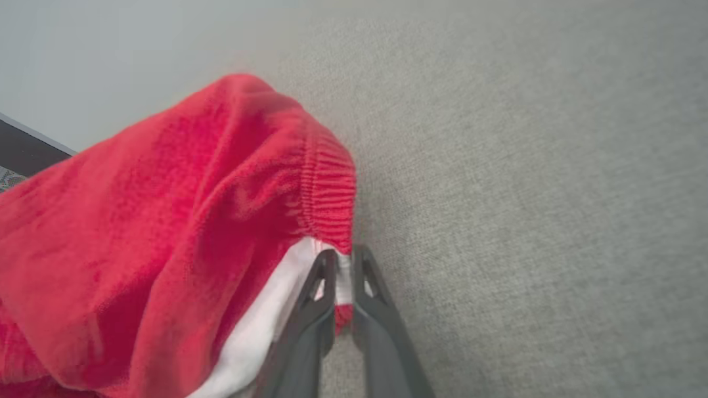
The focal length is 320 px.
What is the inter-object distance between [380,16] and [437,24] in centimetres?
4.6

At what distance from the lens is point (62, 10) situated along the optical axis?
1.789ft

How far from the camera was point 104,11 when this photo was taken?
0.56m

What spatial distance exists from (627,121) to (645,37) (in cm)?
3.6

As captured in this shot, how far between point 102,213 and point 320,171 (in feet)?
0.26

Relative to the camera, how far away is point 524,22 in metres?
0.15

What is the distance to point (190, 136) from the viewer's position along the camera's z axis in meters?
0.11

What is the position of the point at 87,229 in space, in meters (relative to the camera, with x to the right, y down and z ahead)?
(-0.095, 0.011, 0.109)

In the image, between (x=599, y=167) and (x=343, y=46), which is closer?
(x=599, y=167)

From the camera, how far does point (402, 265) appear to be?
0.12 meters

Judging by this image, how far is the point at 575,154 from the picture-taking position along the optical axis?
0.11 metres

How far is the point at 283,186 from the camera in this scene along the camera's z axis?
100 mm

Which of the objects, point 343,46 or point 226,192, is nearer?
point 226,192

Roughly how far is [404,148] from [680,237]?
0.304 feet

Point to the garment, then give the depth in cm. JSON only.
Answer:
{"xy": [136, 242], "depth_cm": 10.5}

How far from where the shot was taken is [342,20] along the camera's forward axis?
227mm

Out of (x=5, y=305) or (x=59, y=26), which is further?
(x=59, y=26)

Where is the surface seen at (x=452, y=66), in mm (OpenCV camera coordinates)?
(44, -59, 152)
